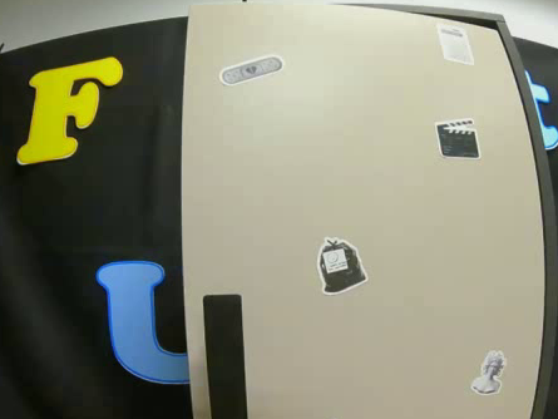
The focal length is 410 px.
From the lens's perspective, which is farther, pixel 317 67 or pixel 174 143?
pixel 174 143

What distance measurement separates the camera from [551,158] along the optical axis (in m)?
0.876

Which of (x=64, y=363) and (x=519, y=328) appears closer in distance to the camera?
(x=519, y=328)

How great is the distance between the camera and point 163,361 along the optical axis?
0.741m

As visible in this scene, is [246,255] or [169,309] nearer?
[246,255]

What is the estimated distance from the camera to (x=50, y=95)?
0.873 metres

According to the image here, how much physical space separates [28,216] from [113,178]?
0.231 m

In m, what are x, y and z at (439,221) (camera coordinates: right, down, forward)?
(0.140, 0.008, 0.340)

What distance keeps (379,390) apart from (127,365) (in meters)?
0.612

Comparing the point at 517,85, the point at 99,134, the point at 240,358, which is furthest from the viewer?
the point at 99,134

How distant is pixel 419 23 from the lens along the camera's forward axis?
1.235 feet

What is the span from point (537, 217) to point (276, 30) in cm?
32.1

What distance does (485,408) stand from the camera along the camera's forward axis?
12.12 inches

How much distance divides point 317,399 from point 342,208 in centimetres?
18.8

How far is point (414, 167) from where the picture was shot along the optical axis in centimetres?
34.9

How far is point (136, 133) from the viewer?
2.783 feet

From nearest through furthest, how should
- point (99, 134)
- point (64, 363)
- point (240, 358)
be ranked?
point (240, 358) → point (64, 363) → point (99, 134)

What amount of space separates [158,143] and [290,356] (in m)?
0.659

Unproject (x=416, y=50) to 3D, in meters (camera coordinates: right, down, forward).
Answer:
(0.136, -0.187, 0.370)

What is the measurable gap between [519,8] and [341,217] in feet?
4.079

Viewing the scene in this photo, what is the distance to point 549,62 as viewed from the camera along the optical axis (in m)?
0.939

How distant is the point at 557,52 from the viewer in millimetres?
949

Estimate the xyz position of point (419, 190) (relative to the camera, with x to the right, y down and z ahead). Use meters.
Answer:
(0.122, -0.022, 0.345)
